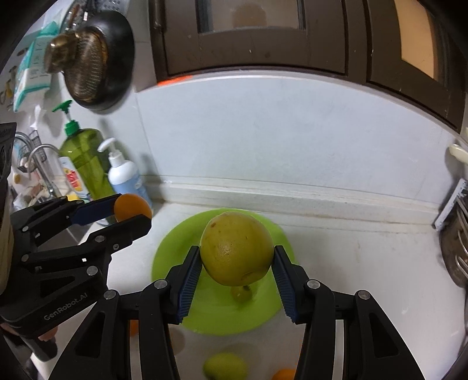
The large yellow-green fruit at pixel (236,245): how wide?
Around 4.6 cm

